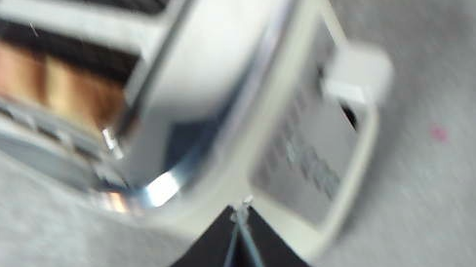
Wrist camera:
<question>how much distance between gripper fingers and the button at pixel x=358, y=74
Give it in metres.</question>
<answer>0.098 meters</answer>
